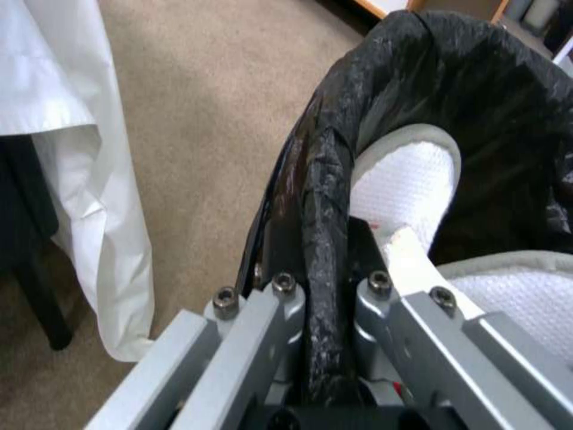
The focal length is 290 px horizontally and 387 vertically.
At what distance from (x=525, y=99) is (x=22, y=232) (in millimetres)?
411

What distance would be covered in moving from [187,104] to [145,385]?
0.805 meters

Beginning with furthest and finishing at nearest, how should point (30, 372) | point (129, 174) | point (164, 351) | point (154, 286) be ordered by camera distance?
1. point (154, 286)
2. point (30, 372)
3. point (129, 174)
4. point (164, 351)

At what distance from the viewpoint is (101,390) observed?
41.4cm

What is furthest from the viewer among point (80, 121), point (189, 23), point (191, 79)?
point (189, 23)

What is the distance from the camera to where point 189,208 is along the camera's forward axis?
2.034ft

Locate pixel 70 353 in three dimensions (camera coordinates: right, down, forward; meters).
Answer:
(-0.320, 0.157, 0.425)

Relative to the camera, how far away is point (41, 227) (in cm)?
29.0

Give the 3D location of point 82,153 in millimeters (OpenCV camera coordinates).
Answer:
(-199, -41, 282)

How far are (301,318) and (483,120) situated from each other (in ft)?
0.545

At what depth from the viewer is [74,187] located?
29.8 cm

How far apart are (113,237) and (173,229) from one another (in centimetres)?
23.4

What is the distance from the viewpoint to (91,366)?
42.6 centimetres

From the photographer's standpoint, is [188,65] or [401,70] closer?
[401,70]

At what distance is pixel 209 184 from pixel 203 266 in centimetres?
16.7

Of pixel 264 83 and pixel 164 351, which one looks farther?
pixel 264 83

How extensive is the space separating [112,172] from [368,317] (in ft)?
1.073

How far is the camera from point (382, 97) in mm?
148

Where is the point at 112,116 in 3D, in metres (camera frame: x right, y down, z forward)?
(-0.185, -0.074, 0.308)

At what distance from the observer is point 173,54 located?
0.898 m

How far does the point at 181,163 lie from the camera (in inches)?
26.65

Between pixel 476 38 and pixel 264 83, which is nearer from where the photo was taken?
pixel 476 38

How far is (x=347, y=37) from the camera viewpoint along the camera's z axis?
1.365 m
